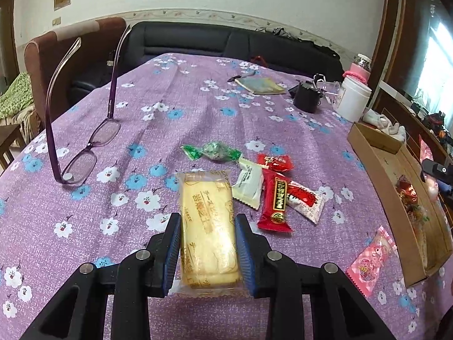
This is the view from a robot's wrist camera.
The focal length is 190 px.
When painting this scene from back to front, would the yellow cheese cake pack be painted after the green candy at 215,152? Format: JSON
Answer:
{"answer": "yes"}
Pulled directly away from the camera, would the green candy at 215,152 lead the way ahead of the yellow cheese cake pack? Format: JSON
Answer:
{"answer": "yes"}
